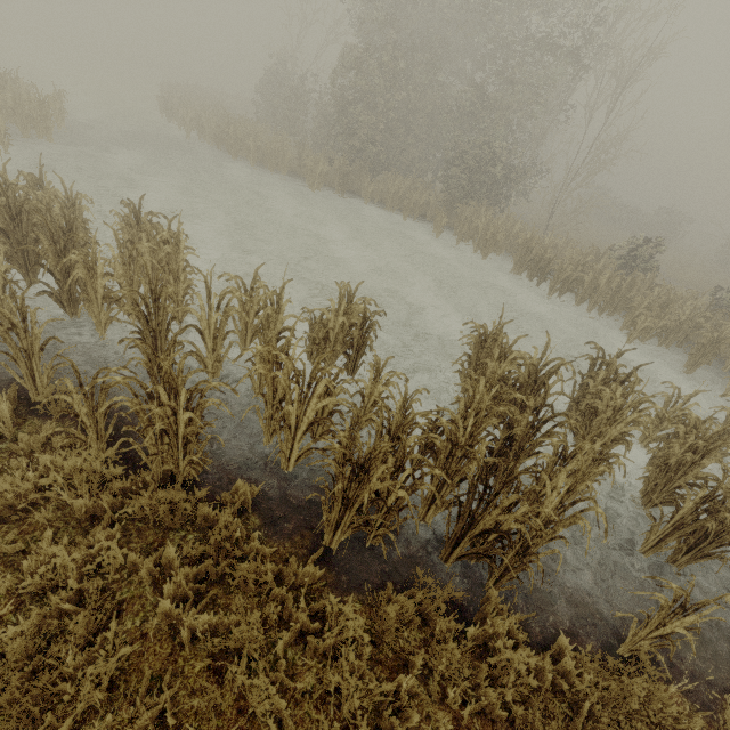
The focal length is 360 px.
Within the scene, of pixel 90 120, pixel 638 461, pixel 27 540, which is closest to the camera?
pixel 27 540

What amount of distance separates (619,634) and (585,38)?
23499 mm

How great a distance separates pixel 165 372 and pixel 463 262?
1438cm

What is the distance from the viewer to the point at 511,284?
14.9 meters

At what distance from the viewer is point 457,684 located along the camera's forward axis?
355 centimetres

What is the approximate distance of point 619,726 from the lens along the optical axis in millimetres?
3520

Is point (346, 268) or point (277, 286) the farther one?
point (346, 268)

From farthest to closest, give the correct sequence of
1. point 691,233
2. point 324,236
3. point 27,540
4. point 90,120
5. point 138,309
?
1. point 691,233
2. point 90,120
3. point 324,236
4. point 138,309
5. point 27,540

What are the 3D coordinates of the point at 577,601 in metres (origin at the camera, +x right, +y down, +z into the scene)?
(2.67, 2.97, 4.58)

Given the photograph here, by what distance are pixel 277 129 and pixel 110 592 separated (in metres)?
30.5

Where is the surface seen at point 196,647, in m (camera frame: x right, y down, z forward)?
(-1.53, 2.56, 3.31)

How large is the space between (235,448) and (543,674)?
4409mm

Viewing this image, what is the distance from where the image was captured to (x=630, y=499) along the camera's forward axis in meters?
6.42

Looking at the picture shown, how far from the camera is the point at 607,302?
13.8 metres

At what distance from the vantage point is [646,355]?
1209 cm

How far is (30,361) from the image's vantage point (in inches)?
185

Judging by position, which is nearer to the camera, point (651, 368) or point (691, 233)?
point (651, 368)

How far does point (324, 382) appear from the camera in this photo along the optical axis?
166 inches

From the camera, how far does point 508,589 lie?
4.05 meters

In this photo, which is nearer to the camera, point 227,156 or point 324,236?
point 324,236

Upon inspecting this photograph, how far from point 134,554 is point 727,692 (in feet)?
21.8
